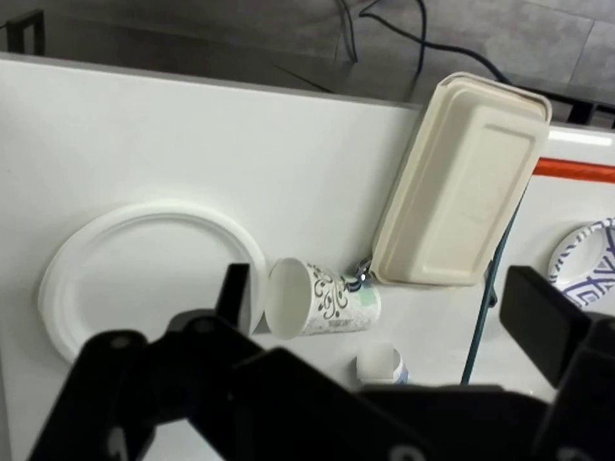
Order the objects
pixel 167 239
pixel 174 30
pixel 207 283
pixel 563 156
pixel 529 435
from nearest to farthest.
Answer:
pixel 529 435 → pixel 167 239 → pixel 207 283 → pixel 563 156 → pixel 174 30

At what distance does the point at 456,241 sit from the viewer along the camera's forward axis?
512mm

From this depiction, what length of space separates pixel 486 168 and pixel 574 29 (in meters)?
1.316

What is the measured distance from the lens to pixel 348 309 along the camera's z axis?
0.506m

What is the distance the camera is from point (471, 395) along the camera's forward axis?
0.096 meters

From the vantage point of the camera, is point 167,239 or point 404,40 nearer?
point 167,239

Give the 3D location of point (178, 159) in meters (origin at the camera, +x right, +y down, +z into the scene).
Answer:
(-0.120, -0.066, 0.432)

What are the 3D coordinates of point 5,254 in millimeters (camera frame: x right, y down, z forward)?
(-275, 22, 415)

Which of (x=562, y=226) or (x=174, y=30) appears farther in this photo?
(x=174, y=30)

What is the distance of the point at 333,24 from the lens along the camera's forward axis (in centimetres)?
116.7

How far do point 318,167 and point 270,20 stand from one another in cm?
75.7

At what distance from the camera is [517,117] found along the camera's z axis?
468 mm

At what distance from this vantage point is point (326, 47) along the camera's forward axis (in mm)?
1187

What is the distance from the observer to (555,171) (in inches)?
24.41

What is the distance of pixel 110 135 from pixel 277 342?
0.314 m

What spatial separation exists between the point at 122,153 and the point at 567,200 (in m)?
0.572

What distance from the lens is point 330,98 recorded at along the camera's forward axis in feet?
1.514

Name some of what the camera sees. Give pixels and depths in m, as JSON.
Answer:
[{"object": "small tapered white paper cup", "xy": [325, 300], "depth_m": 0.483}, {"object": "beige rectangular molded container", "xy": [462, 186], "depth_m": 0.480}, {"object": "smooth white counter", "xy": [142, 150], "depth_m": 0.416}, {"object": "broad rimmed white plate", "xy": [136, 269], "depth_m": 0.465}, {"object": "white bowl", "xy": [599, 274], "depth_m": 0.735}]
